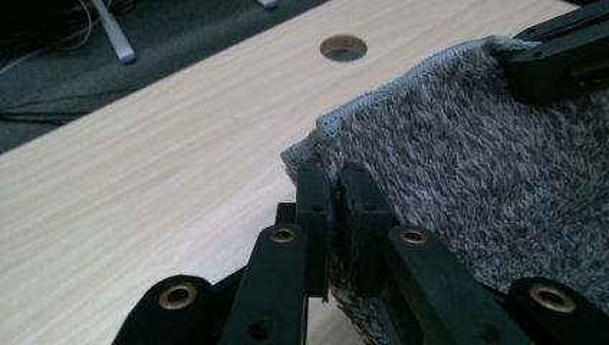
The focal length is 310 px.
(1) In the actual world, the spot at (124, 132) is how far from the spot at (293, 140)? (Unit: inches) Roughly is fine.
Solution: 6 in
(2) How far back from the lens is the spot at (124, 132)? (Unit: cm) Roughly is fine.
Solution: 28 cm
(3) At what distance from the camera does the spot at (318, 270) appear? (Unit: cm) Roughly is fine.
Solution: 8 cm
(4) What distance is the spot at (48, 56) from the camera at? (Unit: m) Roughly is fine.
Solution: 1.44 m
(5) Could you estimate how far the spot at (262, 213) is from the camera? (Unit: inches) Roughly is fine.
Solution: 9 in
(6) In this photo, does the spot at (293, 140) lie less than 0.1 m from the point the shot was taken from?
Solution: No
